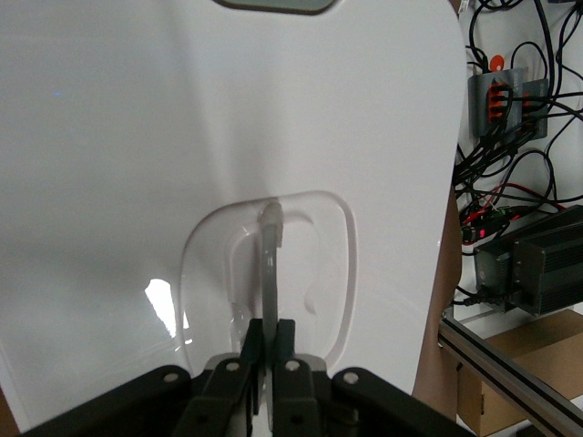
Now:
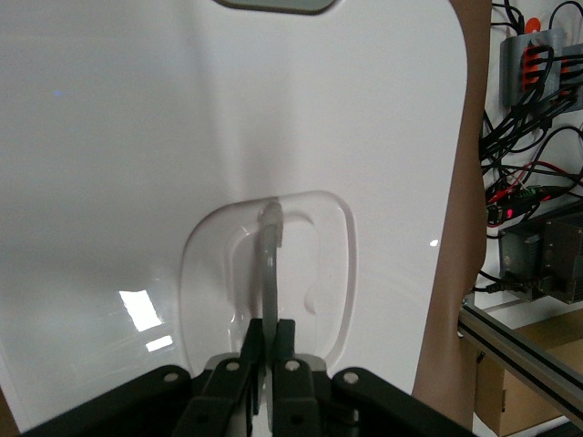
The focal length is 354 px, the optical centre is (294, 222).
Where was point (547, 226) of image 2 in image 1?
[516, 245]
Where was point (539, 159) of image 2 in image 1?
[508, 181]
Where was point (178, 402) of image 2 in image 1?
on the gripper
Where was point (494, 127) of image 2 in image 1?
[465, 156]
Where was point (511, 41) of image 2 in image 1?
[477, 78]
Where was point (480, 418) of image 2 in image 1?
[463, 420]
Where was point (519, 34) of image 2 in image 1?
[484, 72]
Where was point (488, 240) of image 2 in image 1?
[464, 258]
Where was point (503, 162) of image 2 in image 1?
[475, 186]
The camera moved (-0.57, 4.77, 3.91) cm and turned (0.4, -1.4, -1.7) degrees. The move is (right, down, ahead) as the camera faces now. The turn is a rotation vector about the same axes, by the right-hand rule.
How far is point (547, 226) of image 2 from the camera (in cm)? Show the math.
Match in image 1: (516, 245)
Lens distortion: small
With the camera's turn undone = (516, 245) rotated by (-0.4, 1.4, 1.7) degrees = (528, 255)
Parallax in y = 255 - 226 = 29 px
Pixels from centre = 255 - 222 = 33 px
Depth = (focal length · move down - pixels from centre · move ahead) / parallax = (354 · 4.77 - 33 · 3.91) / 29 = (1688.58 - 129.03) / 29 = 1559.55 / 29 = 53.8 cm
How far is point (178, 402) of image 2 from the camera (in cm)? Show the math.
Match in image 1: it moves with the camera, so can't triangulate
Estimated depth ≈ 10.7 cm
